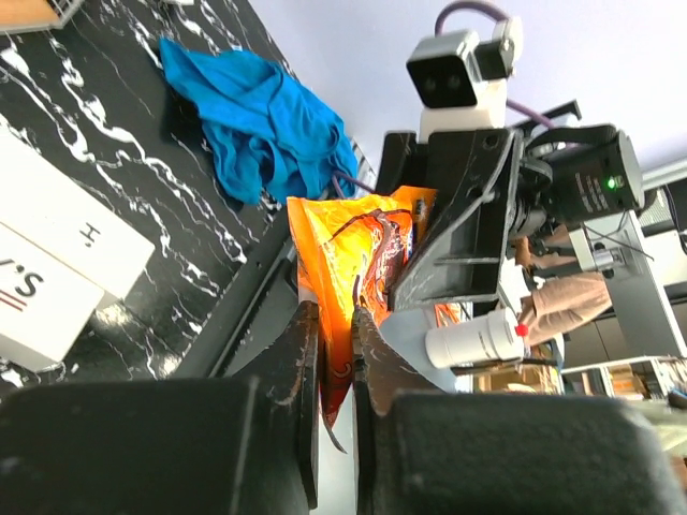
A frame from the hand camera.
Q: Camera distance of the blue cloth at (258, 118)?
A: The camera is 0.506 m from the blue cloth at (258, 118).
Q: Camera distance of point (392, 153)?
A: The camera is 0.281 m from point (392, 153).
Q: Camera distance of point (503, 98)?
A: The camera is 0.265 m from point (503, 98).
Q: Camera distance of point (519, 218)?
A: The camera is 0.299 m from point (519, 218).
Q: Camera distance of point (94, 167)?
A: The camera is 0.349 m from point (94, 167).
